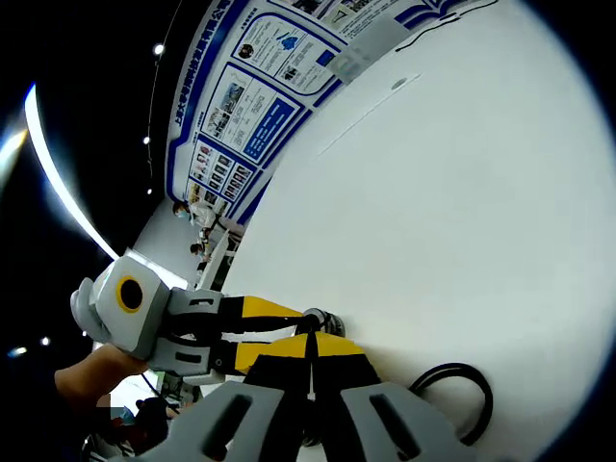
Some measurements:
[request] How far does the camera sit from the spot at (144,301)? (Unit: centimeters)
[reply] 11.5 cm.
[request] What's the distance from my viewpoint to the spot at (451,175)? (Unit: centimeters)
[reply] 11.6 cm.
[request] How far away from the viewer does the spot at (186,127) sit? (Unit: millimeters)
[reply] 2227 mm.
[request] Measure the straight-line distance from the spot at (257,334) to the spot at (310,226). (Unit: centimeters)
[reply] 16.2 cm.
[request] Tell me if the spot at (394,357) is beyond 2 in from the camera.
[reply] Yep.
